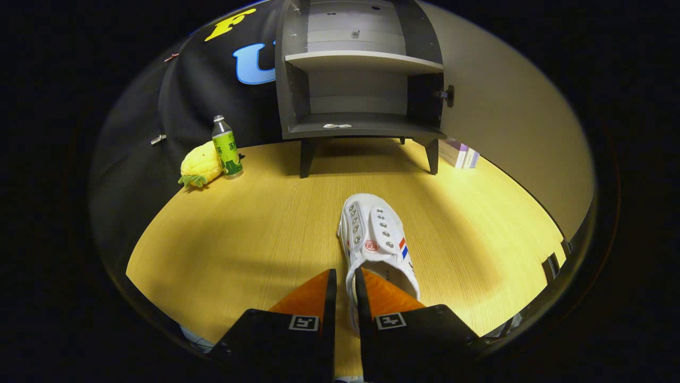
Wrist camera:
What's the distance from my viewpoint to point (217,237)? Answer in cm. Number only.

23.9

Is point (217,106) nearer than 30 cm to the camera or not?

Nope

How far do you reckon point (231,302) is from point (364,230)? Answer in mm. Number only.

210

